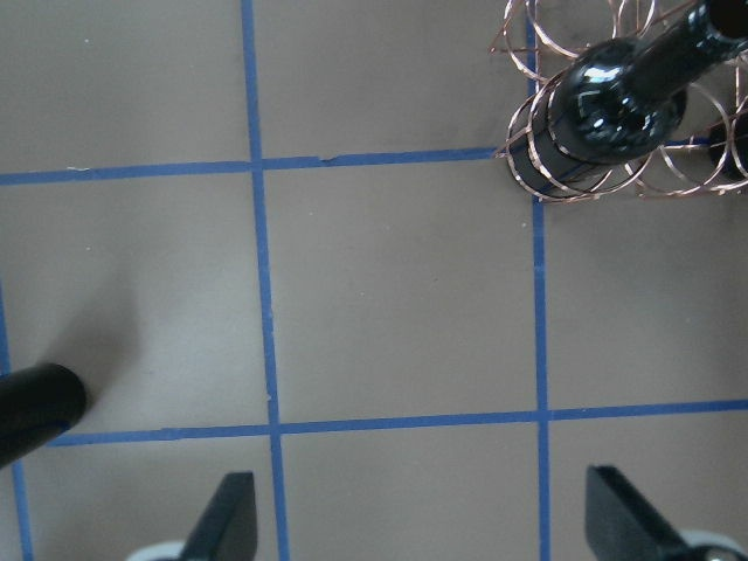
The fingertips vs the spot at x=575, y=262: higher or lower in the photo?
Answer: lower
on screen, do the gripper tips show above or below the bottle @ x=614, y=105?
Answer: below
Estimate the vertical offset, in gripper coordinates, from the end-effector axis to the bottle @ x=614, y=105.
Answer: up 0.141 m
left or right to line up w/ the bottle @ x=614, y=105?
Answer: right
